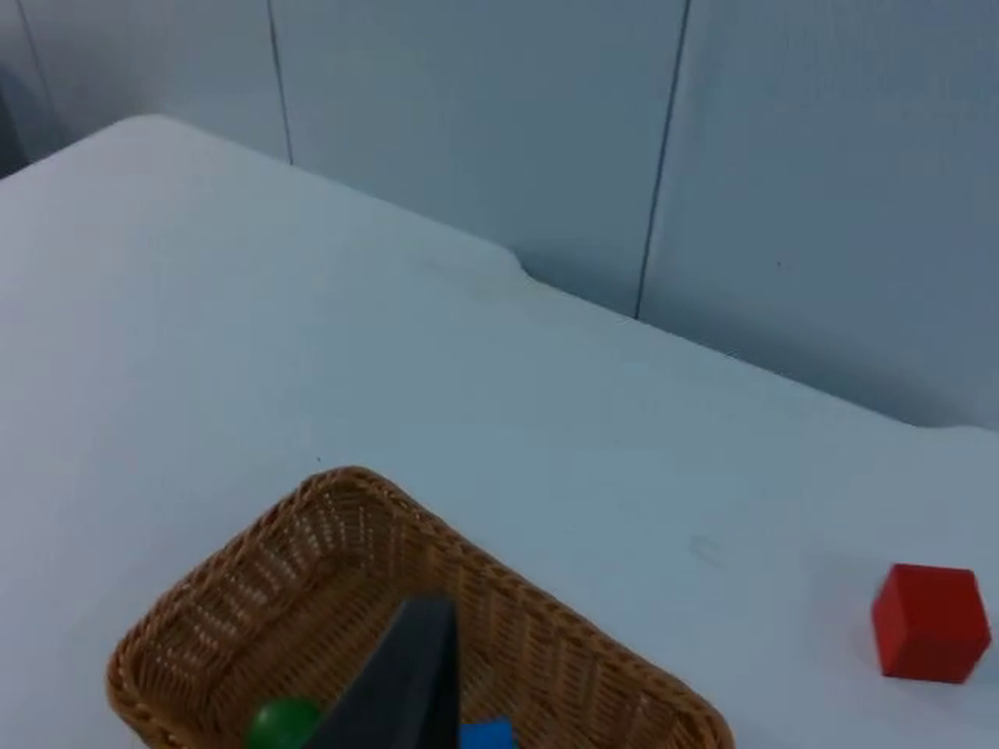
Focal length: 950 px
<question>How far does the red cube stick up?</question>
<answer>5.1 centimeters.</answer>
